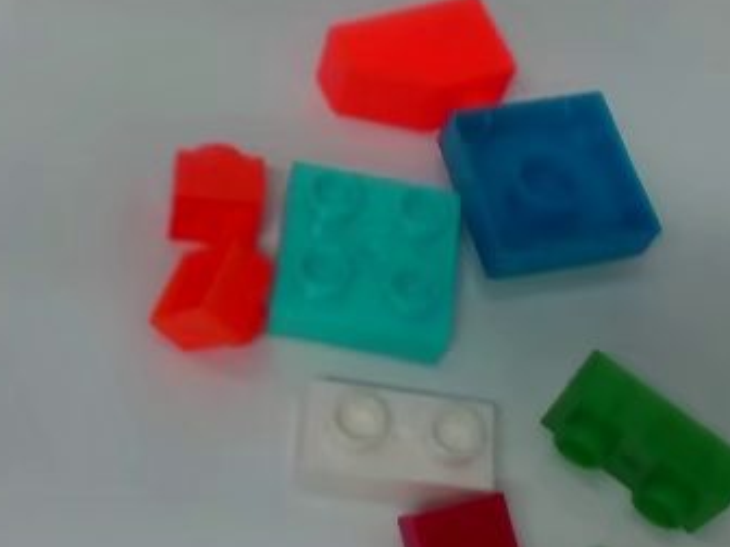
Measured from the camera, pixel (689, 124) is 27.0 centimeters away.
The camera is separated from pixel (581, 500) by 22.6 centimeters.
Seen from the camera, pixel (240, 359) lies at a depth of 22.5 centimeters.
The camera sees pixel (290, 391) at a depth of 22.4 centimeters.
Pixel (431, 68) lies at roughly 24.5 centimeters from the camera.
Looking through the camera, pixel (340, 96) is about 25.0 centimeters away.
